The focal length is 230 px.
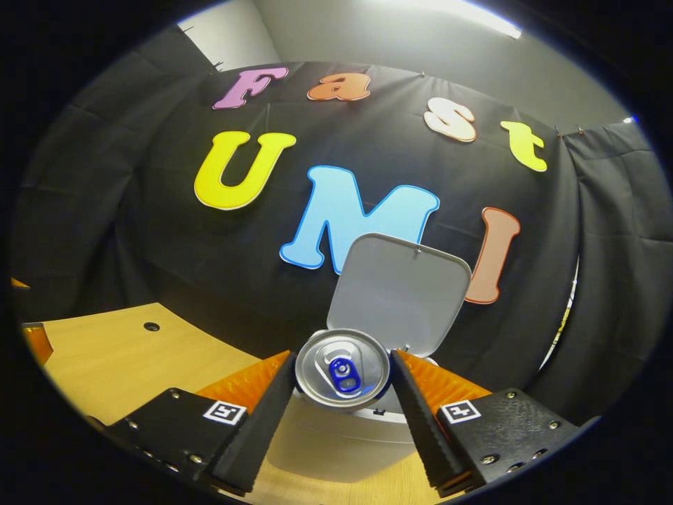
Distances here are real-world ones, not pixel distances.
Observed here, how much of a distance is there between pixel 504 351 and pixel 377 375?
2.132 feet

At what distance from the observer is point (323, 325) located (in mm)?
523

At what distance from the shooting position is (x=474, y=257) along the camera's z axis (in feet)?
1.588

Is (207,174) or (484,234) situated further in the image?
(207,174)

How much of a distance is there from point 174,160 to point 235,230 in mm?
422

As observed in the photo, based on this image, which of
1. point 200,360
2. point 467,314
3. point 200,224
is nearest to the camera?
point 200,360

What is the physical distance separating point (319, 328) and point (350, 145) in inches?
21.28

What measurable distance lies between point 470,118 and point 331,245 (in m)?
0.657

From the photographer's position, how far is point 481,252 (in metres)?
0.481

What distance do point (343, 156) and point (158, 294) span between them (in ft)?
2.529

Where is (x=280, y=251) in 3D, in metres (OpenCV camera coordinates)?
(-0.134, -0.003, 0.522)

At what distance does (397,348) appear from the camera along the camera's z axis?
30.2 cm

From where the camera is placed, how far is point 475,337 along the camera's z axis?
0.495 metres

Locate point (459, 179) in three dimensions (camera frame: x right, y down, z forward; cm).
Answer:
(32.1, -22.0, 49.2)

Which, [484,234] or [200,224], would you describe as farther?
[200,224]

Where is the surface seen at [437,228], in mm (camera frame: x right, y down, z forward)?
(243, -67, 492)

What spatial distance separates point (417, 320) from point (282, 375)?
9.42 inches

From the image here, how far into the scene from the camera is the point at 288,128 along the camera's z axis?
1.765 ft

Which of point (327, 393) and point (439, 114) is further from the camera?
point (439, 114)

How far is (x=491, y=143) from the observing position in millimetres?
487

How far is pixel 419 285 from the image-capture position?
28.7cm

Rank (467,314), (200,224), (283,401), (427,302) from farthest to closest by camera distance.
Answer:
(200,224) > (467,314) > (427,302) > (283,401)

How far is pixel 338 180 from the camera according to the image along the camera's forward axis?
514mm
